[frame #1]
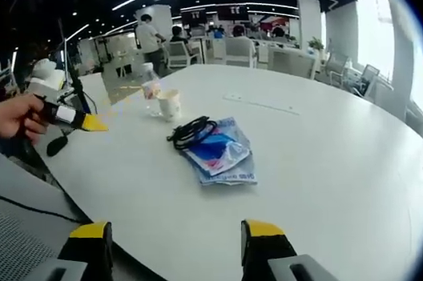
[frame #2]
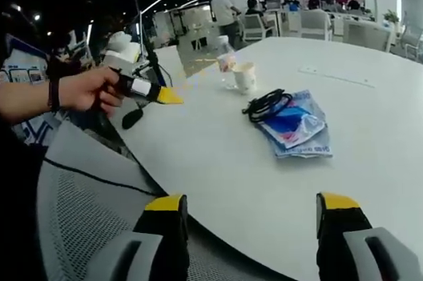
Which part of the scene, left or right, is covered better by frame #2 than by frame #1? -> left
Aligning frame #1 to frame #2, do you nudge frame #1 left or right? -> right
